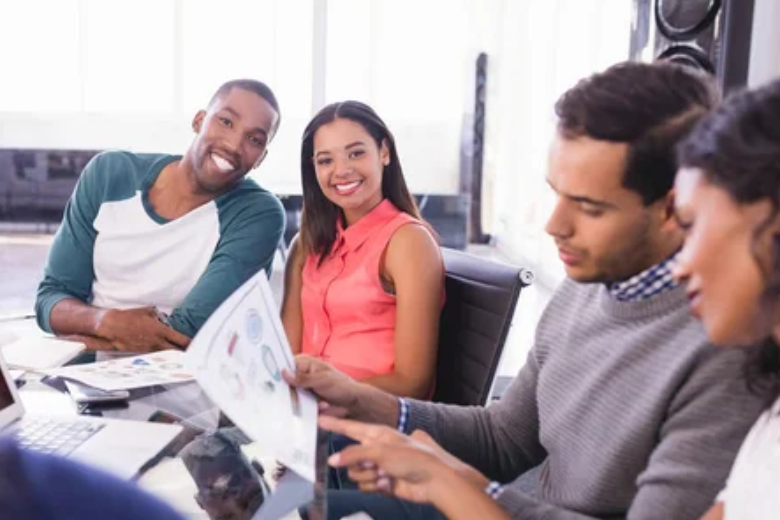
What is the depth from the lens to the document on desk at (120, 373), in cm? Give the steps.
Edge pixels: (49, 374), (186, 355)
Physical size parallel to the image plane ≈ 29.4 cm
Apparent size = sqrt((186 - 49)^2 + (374 - 355)^2) = 138 px
Focal length ≈ 990 px
Depth = focal length * physical size / apparent size = 990 * 29.4 / 138 = 210.9 cm
